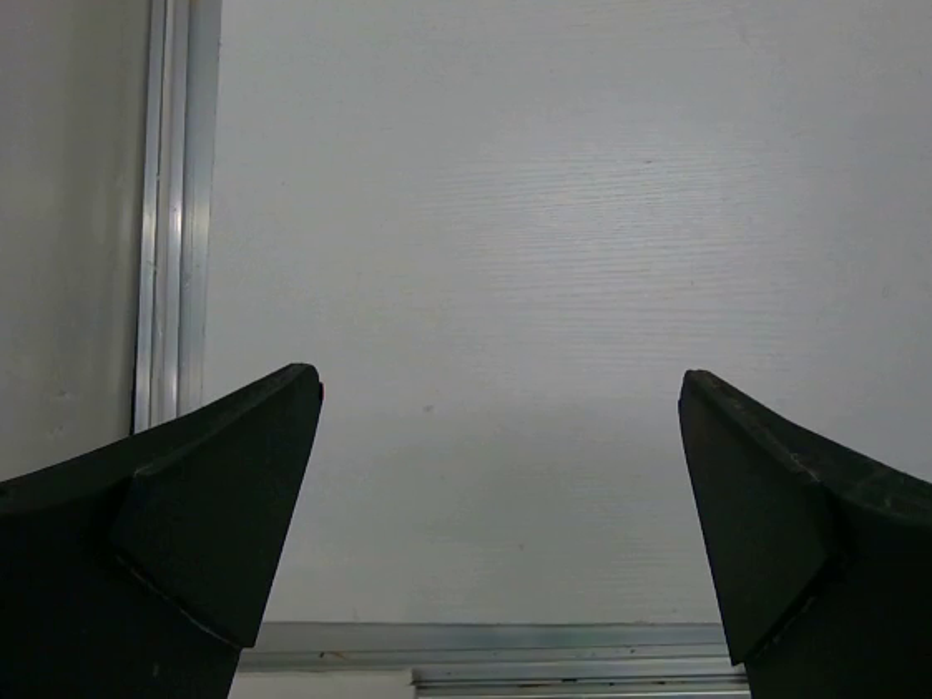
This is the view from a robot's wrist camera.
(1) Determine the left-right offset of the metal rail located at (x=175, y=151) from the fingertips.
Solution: Close to 9.5 in to the left.
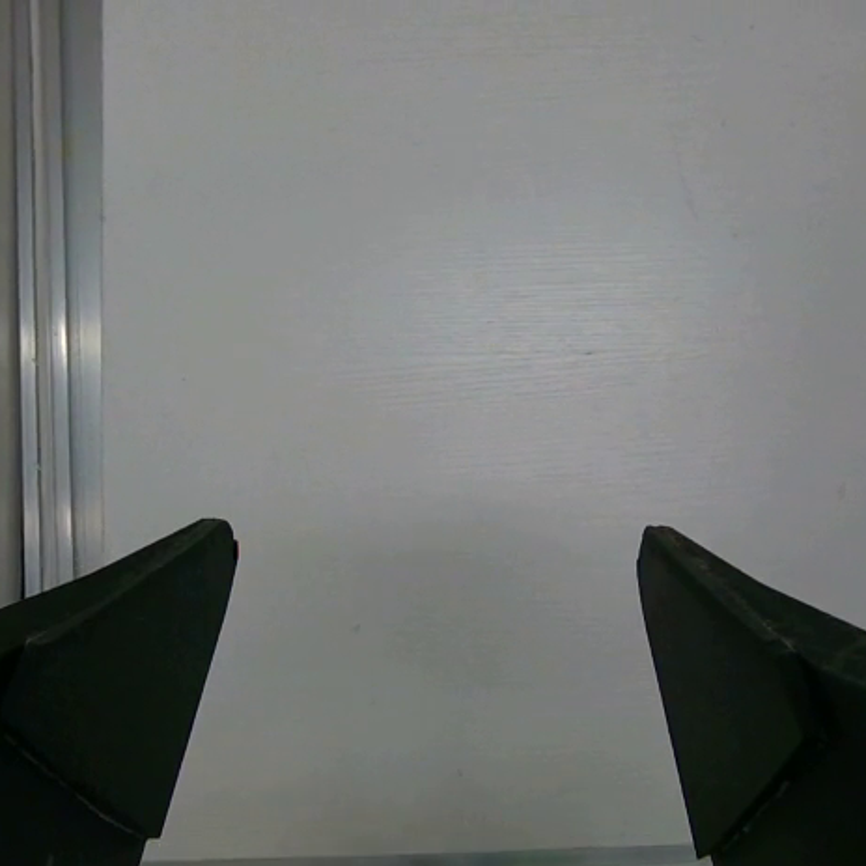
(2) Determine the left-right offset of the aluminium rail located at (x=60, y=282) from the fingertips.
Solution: Close to 9.8 in to the left.
